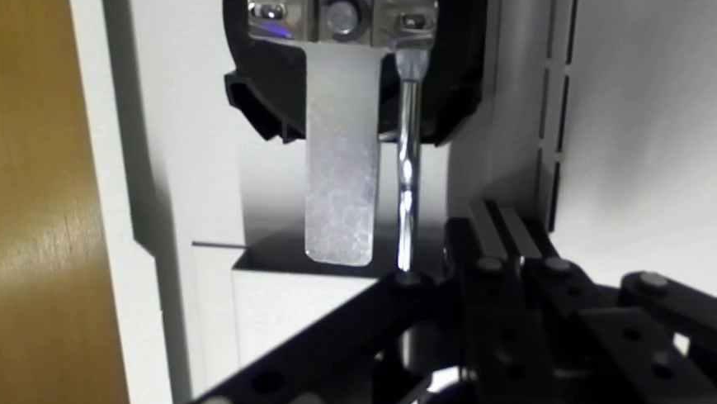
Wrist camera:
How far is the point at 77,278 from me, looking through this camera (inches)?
53.8 in

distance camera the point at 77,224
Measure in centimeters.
131.7 cm

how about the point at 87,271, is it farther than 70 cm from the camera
yes

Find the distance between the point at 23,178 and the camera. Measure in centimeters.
129.0 cm

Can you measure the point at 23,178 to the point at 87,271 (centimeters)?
25.3 cm

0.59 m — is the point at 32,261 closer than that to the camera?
no

